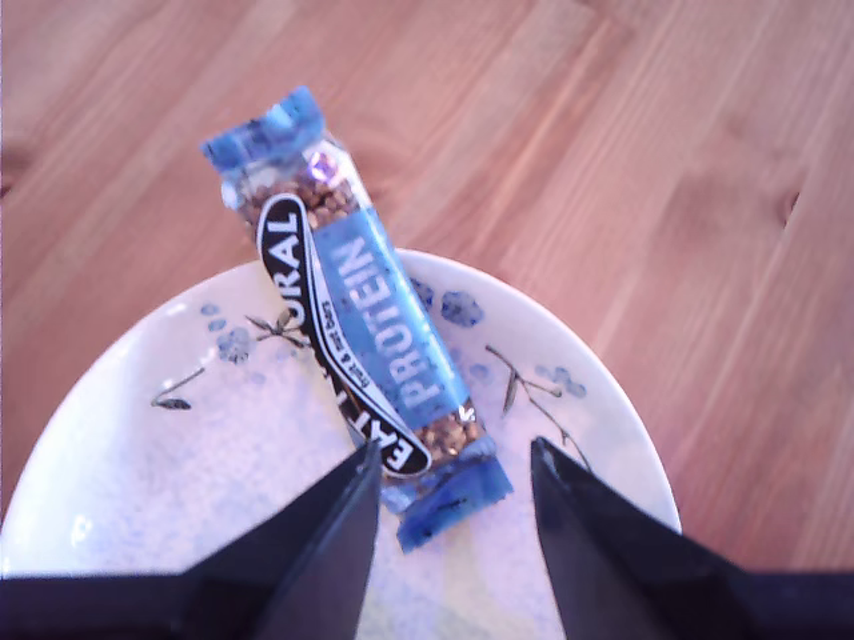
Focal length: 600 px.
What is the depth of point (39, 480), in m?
0.17
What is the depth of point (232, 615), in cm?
6.4
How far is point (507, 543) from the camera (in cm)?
20.0
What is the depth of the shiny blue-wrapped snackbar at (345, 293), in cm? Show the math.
Actual size ≈ 13.6 cm
Edges: (256, 119), (462, 519)
Size in pixels = √((462 − 256)² + (519 − 119)²) = 450 px
Depth = focal length × actual size / size in pixels = 600 × 13.6 / 450 = 18.1 cm
